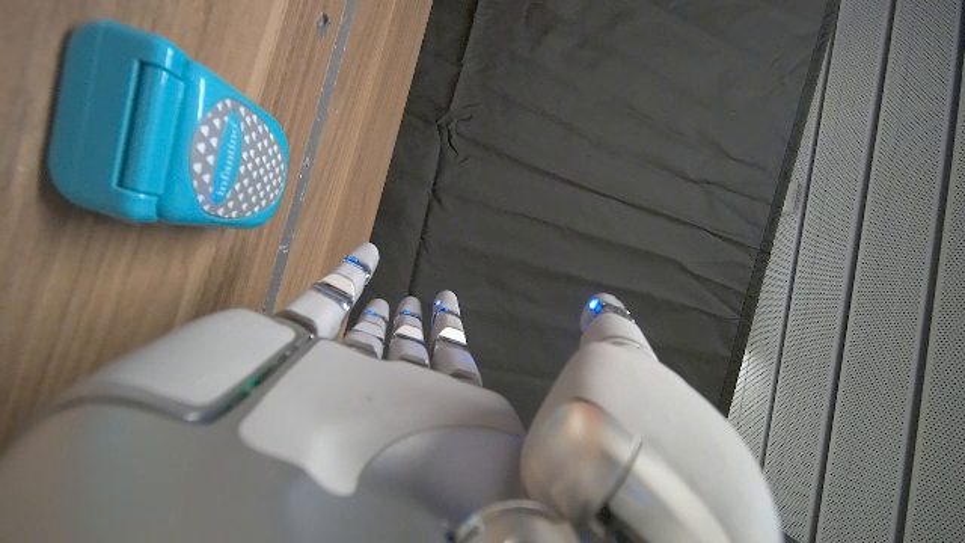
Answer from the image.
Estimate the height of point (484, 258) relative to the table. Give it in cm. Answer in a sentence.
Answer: Its height is 18.8cm.
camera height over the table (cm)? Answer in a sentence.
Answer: The camera is at 11.8cm.
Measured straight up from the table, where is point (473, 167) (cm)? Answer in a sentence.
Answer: It's 12.5cm up.
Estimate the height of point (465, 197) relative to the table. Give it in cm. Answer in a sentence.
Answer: It's 12.5cm up.
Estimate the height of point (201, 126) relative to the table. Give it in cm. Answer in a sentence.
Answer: It's 3.1cm up.
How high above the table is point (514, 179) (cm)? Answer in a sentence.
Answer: It's 21.0cm up.
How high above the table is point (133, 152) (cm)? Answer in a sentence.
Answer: Its height is 2.3cm.
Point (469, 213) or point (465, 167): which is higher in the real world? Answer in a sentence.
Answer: It's point (469, 213).
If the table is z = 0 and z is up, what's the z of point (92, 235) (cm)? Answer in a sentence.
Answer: Its height is 0.0cm.
